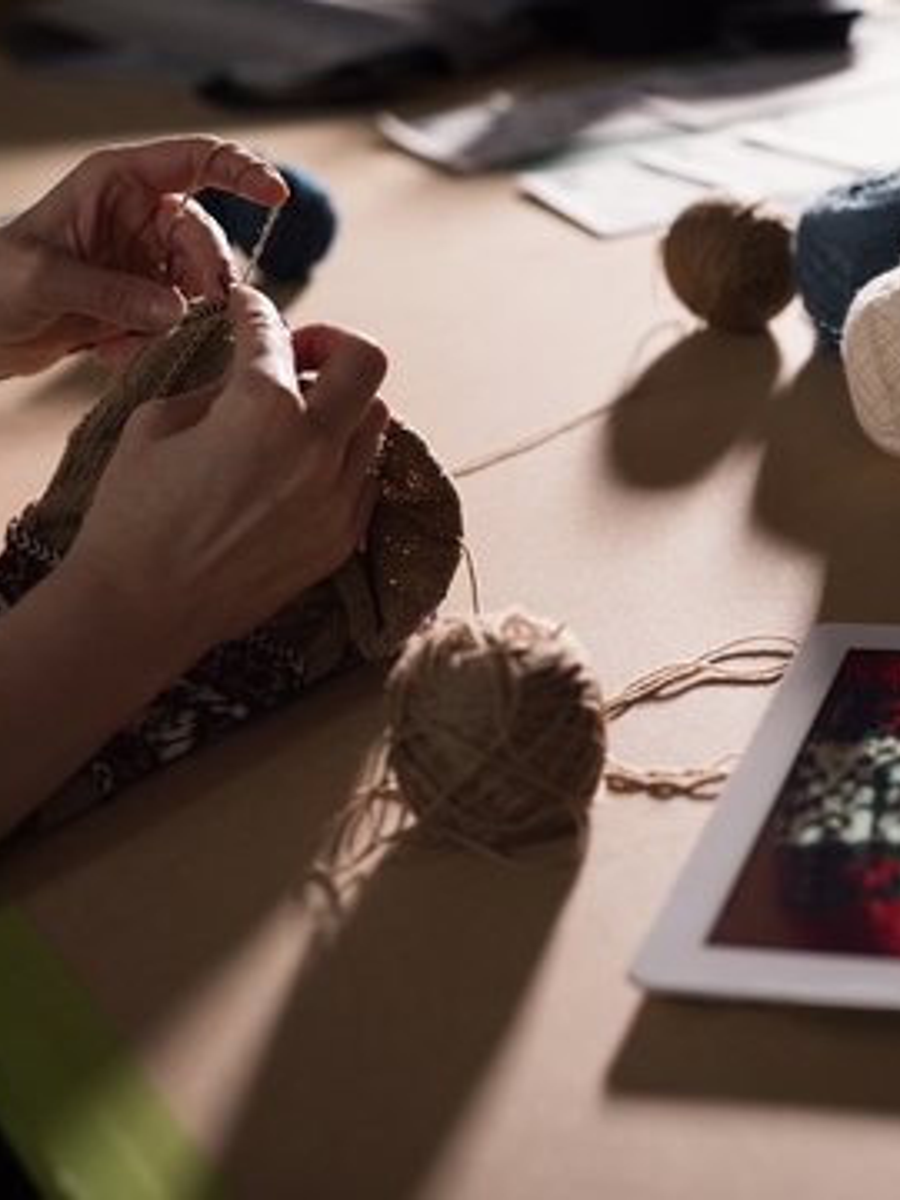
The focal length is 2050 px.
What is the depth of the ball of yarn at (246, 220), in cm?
143.0
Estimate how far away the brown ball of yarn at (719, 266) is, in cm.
124.8
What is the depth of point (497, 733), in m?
0.767
